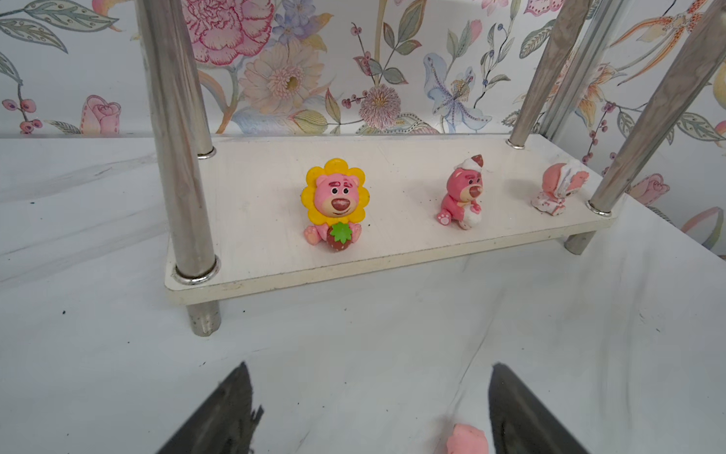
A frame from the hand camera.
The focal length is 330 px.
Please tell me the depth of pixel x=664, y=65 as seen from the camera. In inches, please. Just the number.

23.2

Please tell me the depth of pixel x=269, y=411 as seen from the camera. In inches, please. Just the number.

10.0

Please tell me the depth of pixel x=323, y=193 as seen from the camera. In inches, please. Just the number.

10.3

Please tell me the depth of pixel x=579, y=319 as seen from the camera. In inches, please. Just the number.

14.4

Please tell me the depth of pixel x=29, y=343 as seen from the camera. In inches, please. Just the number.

10.2

